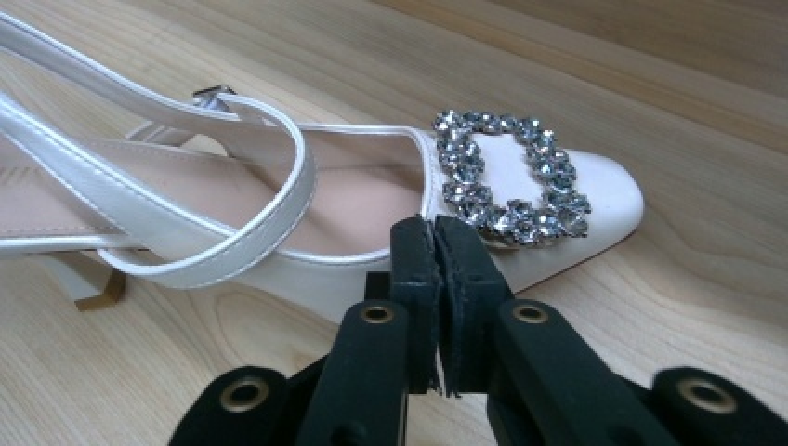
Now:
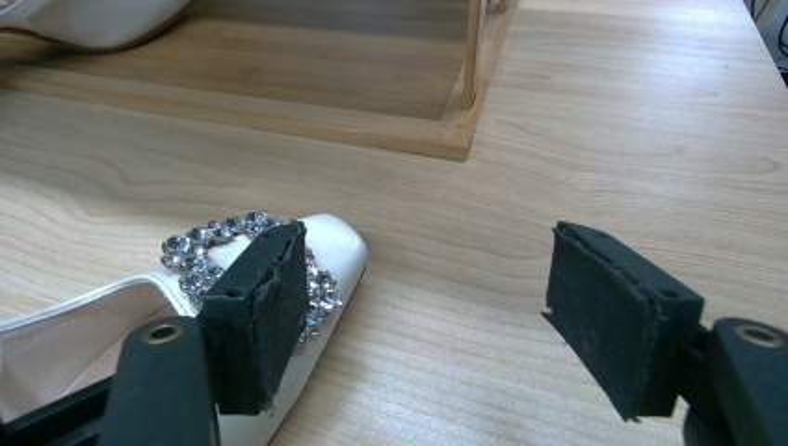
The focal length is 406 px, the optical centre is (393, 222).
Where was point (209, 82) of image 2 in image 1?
[734, 67]
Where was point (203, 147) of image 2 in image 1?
[784, 200]
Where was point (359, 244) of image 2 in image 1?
moved
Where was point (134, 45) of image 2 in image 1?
out of view
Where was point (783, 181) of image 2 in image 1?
out of view
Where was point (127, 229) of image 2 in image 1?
[740, 342]
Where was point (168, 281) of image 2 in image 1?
moved
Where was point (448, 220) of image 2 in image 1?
out of view
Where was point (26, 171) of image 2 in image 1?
hidden
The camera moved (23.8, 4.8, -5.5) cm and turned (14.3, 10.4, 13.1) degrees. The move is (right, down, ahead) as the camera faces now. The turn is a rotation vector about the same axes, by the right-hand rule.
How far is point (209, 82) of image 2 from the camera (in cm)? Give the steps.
Same point in image 1: (734, 67)
Lens distortion: small
With the camera's turn undone = (734, 67) rotated by (-14.3, -10.4, -13.1) degrees = (581, 133)
Disparity in x = 581 - 209 = 372 px
Pixels from centre = 581 - 393 = 188 px
Depth = (focal length × move right - pixels from centre × move ahead) / disparity = (406 × 23.8 - 188 × (-5.5)) / 372 = (9662.8 - (-1034)) / 372 = 10696.8 / 372 = 28.8 cm
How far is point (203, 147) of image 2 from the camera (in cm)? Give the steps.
Same point in image 1: (784, 200)
Lens distortion: small
With the camera's turn undone = (784, 200) rotated by (-14.3, -10.4, -13.1) degrees = (658, 229)
Disparity in x = 658 - 203 = 455 px
Pixels from centre = 658 - 393 = 265 px
Depth = (focal length × move right - pixels from centre × move ahead) / disparity = (406 × 23.8 - 265 × (-5.5)) / 455 = (9662.8 - (-1457.5)) / 455 = 11120.3 / 455 = 24.4 cm
